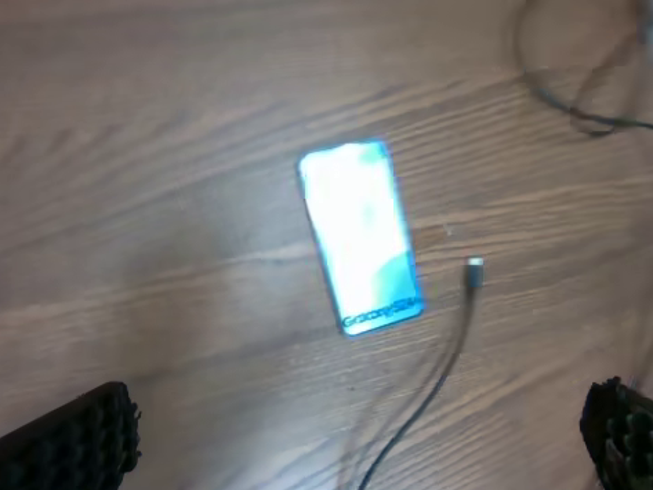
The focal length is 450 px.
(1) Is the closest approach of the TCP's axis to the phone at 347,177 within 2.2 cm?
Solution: no
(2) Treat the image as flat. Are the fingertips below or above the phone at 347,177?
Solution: below
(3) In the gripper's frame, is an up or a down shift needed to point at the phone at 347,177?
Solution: down
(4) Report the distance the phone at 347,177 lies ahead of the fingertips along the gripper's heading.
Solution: 306 mm
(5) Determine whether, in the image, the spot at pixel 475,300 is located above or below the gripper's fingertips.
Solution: above
